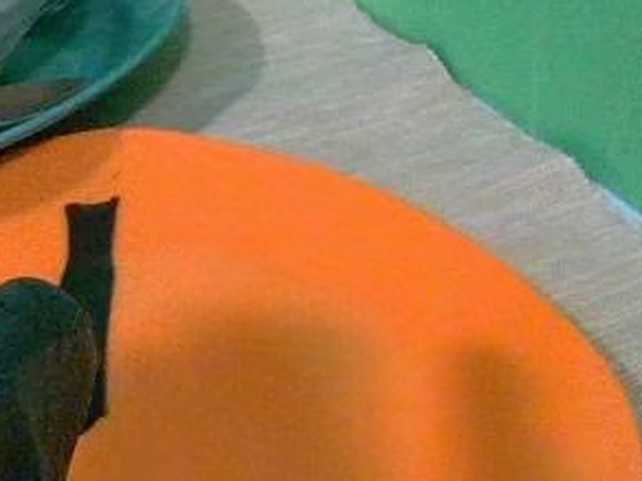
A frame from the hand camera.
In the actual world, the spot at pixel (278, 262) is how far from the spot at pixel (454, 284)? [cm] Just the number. 5.0
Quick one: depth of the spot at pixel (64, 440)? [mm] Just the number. 92
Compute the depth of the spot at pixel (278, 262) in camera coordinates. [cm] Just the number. 24.5
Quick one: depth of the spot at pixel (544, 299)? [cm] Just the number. 21.4
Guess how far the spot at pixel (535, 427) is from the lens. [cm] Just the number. 19.0
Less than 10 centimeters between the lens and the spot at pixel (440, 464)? no
